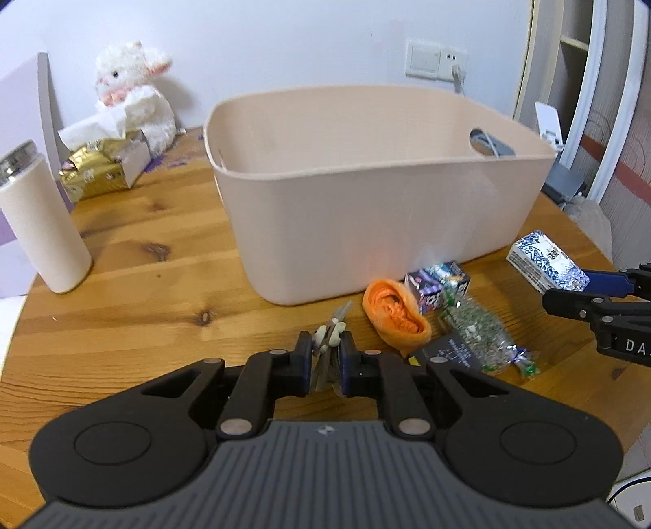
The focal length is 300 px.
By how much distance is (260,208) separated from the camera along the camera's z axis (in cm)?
15.5

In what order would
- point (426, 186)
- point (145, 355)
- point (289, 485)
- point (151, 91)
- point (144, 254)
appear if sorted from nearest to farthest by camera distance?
1. point (289, 485)
2. point (426, 186)
3. point (145, 355)
4. point (144, 254)
5. point (151, 91)

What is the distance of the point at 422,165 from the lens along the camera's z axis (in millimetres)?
155

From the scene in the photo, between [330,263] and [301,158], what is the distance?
7.65 inches

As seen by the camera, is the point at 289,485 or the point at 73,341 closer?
the point at 289,485

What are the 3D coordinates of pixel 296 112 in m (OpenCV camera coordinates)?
(-0.033, -0.168, 0.305)

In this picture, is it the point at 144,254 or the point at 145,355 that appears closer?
the point at 145,355

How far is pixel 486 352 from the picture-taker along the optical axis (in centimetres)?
17.9

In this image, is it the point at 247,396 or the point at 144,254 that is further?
the point at 144,254

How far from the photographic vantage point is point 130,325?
0.706ft

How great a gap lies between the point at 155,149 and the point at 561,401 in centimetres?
63.5

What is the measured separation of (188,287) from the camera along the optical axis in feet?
0.810

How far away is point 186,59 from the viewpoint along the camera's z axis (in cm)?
45.0

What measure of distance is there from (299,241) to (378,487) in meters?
0.146

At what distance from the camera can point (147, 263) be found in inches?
10.57

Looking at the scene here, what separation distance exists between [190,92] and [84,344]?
1.730 feet

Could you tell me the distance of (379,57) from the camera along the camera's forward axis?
1.801 ft

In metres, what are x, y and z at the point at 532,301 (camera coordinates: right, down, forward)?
(0.195, 0.034, 0.237)

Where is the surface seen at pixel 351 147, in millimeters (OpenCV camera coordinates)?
(32, -145, 354)

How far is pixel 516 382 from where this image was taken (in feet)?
0.597

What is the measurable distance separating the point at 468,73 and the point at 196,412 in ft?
2.805

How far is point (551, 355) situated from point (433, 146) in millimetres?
301

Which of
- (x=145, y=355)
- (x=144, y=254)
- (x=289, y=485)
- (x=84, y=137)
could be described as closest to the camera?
(x=289, y=485)
